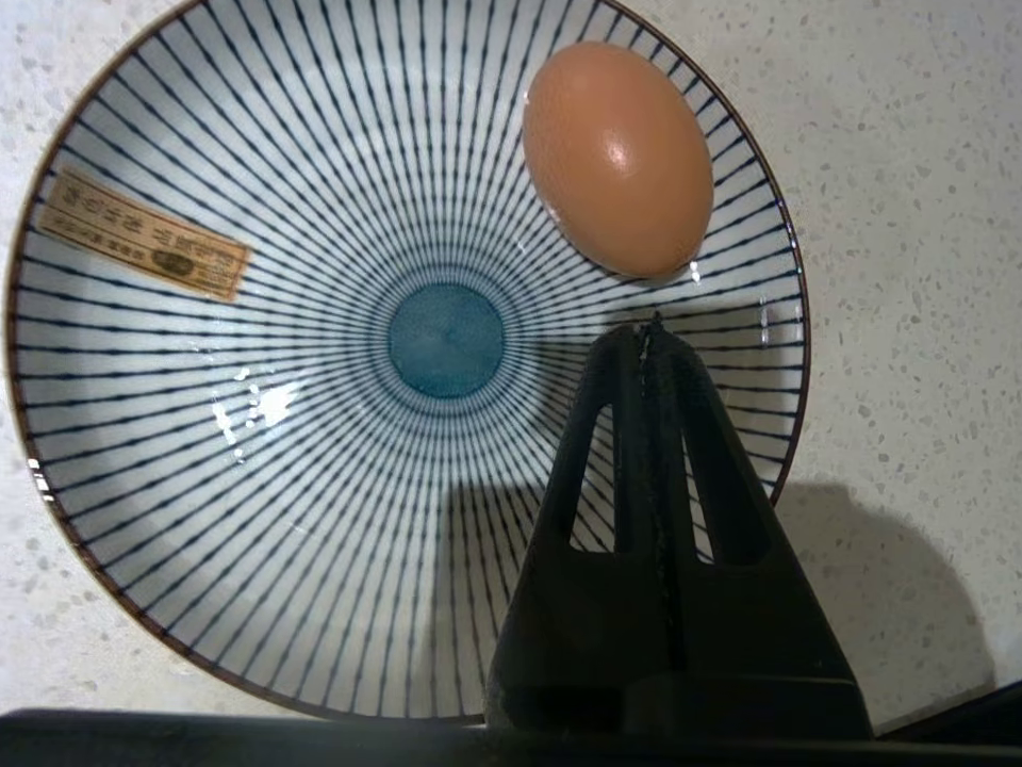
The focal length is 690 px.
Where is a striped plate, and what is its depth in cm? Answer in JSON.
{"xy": [210, 447], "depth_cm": 16.5}
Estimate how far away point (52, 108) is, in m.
0.17
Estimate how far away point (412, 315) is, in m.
0.18
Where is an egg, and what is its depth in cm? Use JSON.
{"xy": [620, 159], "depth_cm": 16.0}
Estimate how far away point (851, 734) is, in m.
0.07
